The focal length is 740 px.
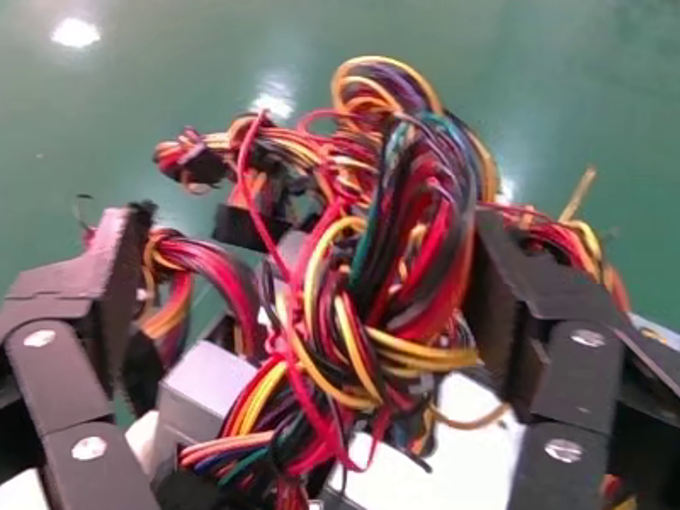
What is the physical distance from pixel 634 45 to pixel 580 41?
0.178 m

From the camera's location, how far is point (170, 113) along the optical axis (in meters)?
1.694

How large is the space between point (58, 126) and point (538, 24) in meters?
1.496

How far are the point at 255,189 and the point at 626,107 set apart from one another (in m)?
1.911

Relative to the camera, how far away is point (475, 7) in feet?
7.659

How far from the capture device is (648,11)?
251.9 centimetres

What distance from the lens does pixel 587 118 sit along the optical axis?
1987 mm

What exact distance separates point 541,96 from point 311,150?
180.0 cm

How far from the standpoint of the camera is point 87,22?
1.899m

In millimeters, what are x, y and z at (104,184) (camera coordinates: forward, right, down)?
(1489, -489, -146)

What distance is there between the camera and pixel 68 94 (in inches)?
65.83

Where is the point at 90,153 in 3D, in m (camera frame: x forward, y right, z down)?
(1.542, -0.538, -0.218)

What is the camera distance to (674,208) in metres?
1.774

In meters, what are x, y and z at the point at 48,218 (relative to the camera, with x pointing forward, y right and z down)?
(1.393, -0.570, -0.071)

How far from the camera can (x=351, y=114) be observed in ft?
1.055

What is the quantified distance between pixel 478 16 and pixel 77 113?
1.288 m

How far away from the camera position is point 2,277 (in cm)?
127.3
